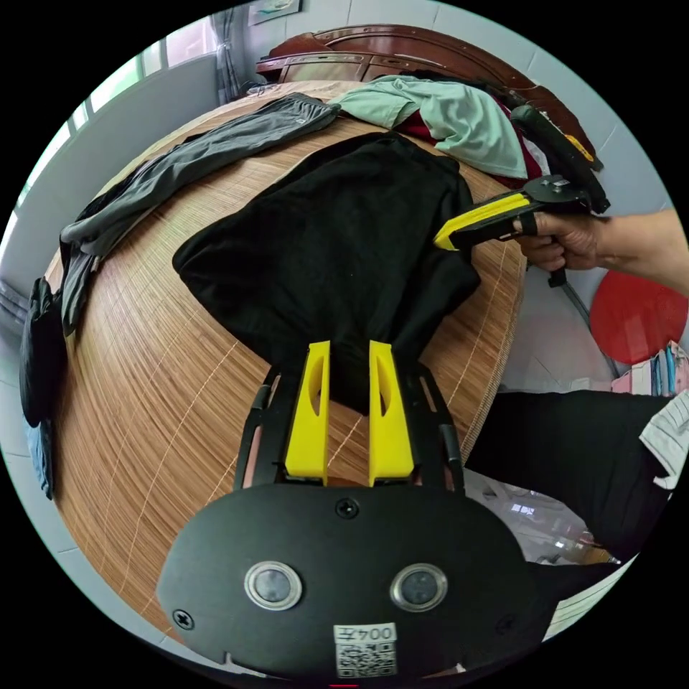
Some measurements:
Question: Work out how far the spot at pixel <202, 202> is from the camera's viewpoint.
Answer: 247 millimeters or so.

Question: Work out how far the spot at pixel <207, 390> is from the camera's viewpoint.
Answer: 175 millimeters or so.

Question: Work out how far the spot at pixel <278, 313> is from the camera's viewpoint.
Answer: 192 millimeters or so.

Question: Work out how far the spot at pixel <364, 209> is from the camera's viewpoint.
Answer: 228 millimeters or so.

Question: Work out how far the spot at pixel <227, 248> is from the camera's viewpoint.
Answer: 175 millimeters or so.

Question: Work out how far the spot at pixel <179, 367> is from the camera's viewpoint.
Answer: 178 millimeters or so.

